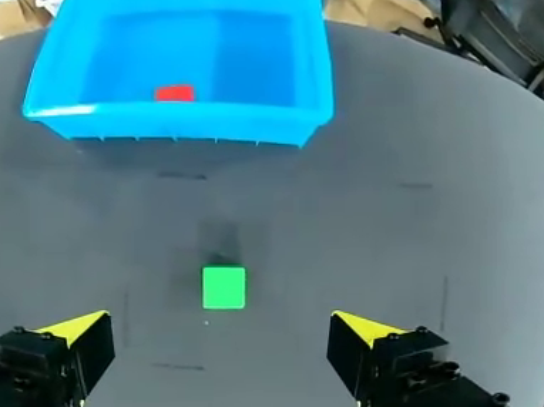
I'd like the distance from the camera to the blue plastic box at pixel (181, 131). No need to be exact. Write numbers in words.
Twenty-three centimetres
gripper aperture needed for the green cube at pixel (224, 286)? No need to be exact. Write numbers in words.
Three centimetres
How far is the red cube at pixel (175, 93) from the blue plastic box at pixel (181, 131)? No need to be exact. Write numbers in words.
Three centimetres
